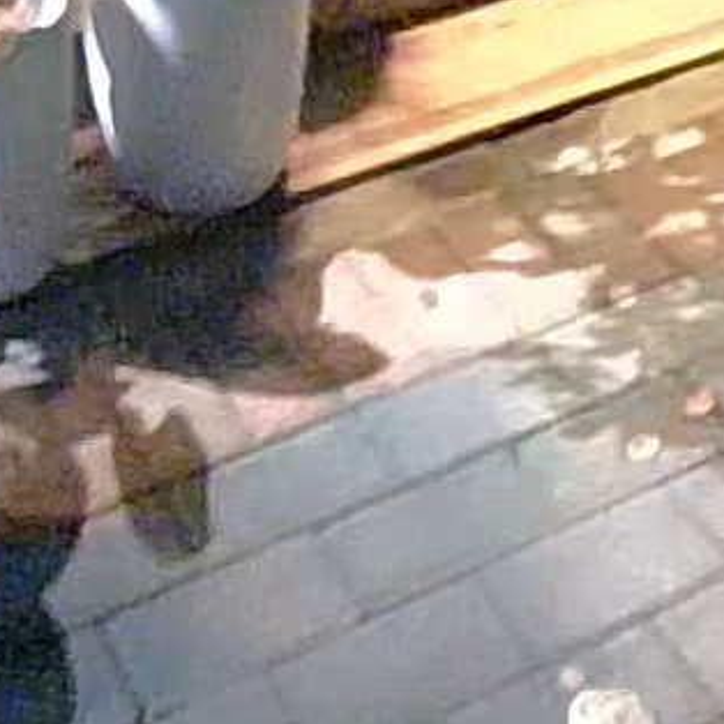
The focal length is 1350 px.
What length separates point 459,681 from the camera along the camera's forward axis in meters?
1.648

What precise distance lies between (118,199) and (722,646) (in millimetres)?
1067

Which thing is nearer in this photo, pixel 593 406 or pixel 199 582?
pixel 199 582

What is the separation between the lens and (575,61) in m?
2.601

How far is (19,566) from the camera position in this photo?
1683 mm

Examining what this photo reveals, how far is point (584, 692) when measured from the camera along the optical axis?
165.1 cm

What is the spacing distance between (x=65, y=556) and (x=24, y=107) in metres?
0.607

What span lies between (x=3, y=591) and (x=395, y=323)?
0.695 m

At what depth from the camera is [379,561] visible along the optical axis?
176.9 cm

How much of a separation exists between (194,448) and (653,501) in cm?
61.8

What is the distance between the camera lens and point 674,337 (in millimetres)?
2051

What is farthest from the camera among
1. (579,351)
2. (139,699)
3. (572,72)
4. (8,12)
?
(572,72)

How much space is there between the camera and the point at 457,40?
243.9 cm

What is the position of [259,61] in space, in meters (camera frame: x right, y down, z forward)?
(-0.159, -0.467, 2.066)

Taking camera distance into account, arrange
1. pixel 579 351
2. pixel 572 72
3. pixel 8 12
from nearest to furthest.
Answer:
pixel 8 12 → pixel 579 351 → pixel 572 72

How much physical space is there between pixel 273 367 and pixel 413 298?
10.91 inches

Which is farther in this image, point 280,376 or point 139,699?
point 280,376

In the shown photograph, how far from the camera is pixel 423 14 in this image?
2.371 meters

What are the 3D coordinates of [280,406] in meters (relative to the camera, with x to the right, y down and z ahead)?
(-0.115, 0.062, 1.874)

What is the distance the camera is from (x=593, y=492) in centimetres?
185.9

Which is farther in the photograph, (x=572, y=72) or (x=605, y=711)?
(x=572, y=72)

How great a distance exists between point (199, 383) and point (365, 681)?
0.476 meters

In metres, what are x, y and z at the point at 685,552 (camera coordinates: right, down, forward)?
(0.415, 0.244, 1.814)
